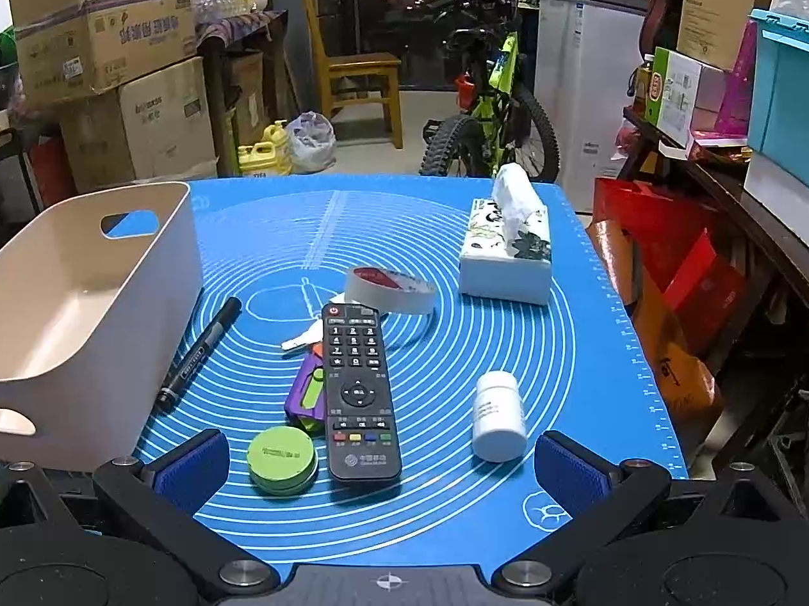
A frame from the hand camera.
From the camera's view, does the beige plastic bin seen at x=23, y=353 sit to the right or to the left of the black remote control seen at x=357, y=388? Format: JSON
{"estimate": "left"}

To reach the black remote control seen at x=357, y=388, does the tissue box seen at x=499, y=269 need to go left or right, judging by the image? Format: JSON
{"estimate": "left"}

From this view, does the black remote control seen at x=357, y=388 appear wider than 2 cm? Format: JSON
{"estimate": true}

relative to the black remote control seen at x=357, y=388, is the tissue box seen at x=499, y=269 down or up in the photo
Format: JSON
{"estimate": "up"}

